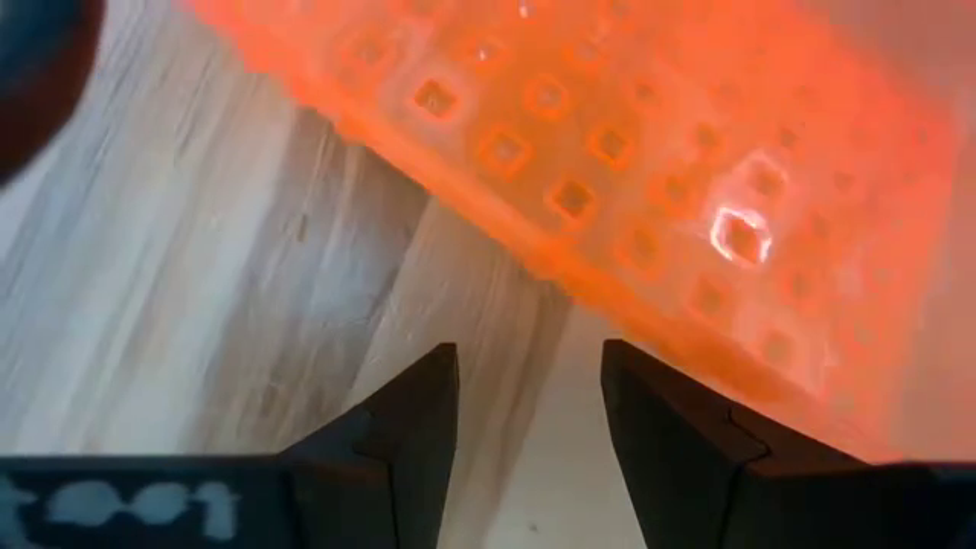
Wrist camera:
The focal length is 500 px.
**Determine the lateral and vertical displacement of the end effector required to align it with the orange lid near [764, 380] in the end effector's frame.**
Shift 5.8 centimetres to the right and 1.0 centimetres down.

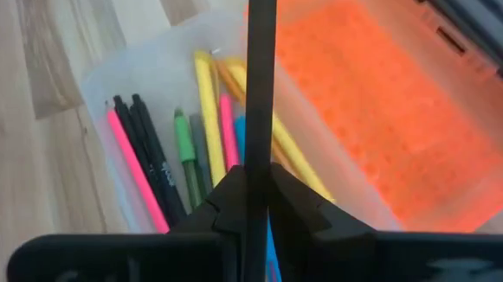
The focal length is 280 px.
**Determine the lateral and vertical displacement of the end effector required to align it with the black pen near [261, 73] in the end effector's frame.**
Shift 0.1 centimetres to the right and 3.9 centimetres up.

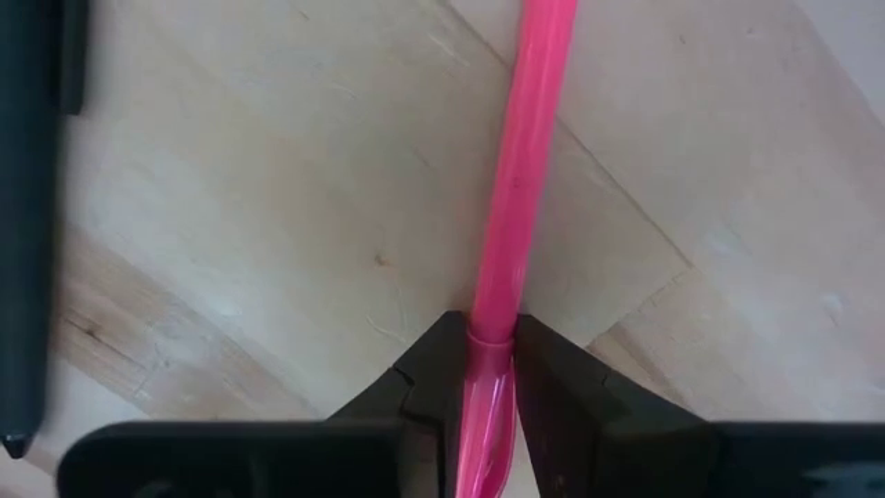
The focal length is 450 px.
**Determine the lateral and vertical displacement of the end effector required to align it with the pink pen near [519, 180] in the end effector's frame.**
Shift 0.4 centimetres to the right and 3.8 centimetres up.

